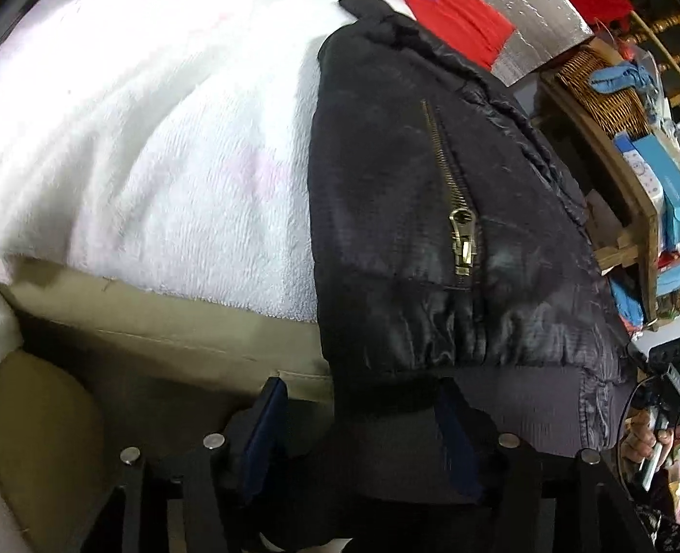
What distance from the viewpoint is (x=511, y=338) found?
10.9 cm

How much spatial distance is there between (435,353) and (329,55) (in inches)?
6.53

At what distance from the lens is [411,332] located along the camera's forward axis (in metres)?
0.103

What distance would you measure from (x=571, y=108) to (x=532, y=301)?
3.770 ft

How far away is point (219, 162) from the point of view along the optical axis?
10.6 cm

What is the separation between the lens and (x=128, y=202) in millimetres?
88

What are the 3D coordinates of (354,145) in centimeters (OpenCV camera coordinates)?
(0.5, -5.7, 12.0)

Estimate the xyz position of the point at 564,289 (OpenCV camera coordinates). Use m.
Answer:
(0.120, 0.004, 0.127)

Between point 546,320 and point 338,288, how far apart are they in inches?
3.87

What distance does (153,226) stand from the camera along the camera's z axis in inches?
3.62

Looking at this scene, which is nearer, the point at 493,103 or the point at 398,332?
the point at 398,332

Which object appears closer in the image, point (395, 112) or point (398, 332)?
point (398, 332)

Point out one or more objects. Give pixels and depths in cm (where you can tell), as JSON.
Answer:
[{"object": "white fluffy blanket", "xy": [165, 143], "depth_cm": 9.5}, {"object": "wooden shelf", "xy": [644, 226]}, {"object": "brass zip", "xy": [462, 250], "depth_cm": 11.8}, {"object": "black quilted jacket", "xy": [407, 207], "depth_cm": 11.8}]

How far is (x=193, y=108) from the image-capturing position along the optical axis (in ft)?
0.341

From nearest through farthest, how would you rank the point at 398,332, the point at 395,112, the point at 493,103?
1. the point at 398,332
2. the point at 395,112
3. the point at 493,103

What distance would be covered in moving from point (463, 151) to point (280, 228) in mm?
130

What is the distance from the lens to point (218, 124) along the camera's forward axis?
0.357 ft

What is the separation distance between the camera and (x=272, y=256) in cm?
11.3
